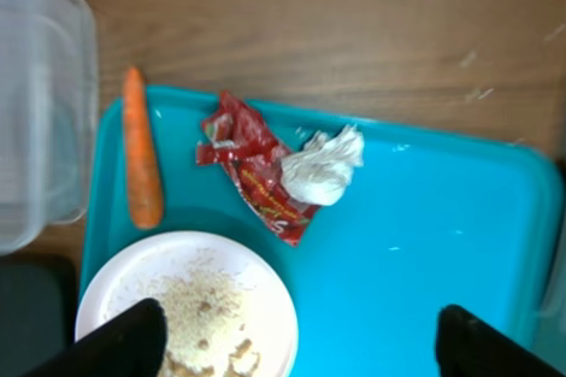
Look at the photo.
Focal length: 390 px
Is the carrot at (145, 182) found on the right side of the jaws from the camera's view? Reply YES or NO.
NO.
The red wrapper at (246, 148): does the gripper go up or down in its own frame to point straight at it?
down
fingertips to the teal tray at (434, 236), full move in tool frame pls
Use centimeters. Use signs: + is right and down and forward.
[12.6, 13.8, 24.1]
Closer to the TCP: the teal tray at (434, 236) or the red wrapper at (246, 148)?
red wrapper
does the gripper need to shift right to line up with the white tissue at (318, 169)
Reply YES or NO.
YES.
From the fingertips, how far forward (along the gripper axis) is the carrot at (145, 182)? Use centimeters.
21.0
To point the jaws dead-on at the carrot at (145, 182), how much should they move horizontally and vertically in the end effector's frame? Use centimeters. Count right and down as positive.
[-12.6, 6.6]
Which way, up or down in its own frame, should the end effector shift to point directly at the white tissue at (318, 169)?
down
